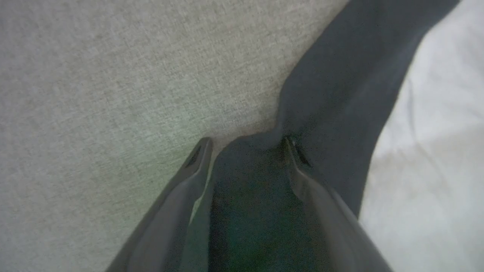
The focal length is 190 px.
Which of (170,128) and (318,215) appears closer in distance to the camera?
(318,215)

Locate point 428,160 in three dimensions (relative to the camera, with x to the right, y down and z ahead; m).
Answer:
(0.111, 0.019, 0.104)

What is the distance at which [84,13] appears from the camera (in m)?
0.094

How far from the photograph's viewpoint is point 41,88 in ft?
0.344

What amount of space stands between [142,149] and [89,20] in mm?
75

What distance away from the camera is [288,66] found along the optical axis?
0.098m

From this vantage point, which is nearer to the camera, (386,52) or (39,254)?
(386,52)

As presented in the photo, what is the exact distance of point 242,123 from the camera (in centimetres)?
10.7

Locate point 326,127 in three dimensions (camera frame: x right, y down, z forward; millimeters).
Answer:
(50, 0, 108)

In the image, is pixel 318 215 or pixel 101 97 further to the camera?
pixel 101 97

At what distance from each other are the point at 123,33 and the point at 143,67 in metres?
0.020

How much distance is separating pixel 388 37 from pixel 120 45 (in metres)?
0.143

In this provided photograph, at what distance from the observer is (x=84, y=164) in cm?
11.3

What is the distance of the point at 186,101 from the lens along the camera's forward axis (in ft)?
0.345

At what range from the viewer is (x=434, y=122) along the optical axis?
9.9cm

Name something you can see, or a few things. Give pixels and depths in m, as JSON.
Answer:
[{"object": "black sleeve", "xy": [341, 86], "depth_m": 0.103}]

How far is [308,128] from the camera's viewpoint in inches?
4.28

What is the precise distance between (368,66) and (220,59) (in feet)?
0.262
